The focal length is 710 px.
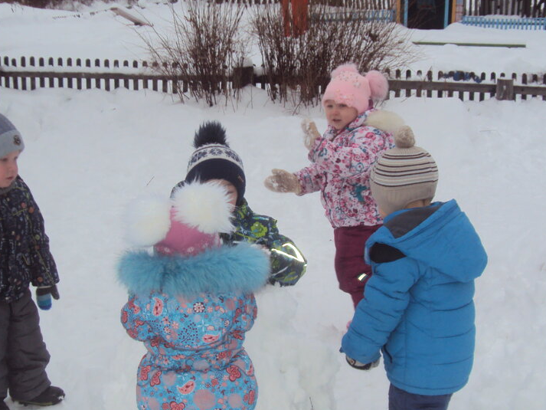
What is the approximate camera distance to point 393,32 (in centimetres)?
1093

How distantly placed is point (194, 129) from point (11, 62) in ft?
11.7

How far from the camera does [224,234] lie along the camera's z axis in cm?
260

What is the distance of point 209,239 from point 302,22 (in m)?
7.01

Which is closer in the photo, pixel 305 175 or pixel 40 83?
pixel 305 175

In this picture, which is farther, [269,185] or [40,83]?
[40,83]

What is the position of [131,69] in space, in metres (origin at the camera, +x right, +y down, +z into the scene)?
(-2.12, -2.03, 10.62)

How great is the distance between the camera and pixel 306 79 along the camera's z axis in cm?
864

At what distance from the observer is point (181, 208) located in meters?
2.27

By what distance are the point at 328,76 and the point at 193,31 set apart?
182 cm

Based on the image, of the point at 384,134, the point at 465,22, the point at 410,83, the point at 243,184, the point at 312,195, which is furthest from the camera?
the point at 465,22

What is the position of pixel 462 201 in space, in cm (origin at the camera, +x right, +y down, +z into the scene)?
(175, -3, 659)

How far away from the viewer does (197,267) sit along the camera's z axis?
7.51ft

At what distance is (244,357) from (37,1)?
72.9 feet

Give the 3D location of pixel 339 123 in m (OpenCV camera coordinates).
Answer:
(0.36, -0.44, 3.88)

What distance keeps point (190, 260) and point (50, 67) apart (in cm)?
901

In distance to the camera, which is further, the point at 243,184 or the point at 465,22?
the point at 465,22

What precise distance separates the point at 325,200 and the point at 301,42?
4.99 m

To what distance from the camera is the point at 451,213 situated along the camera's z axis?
2.45 m

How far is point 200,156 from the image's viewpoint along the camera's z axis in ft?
9.39

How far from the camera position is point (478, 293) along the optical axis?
4821 millimetres

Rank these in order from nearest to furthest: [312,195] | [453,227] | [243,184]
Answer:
1. [453,227]
2. [243,184]
3. [312,195]

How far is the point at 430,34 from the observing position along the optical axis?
54.9 feet
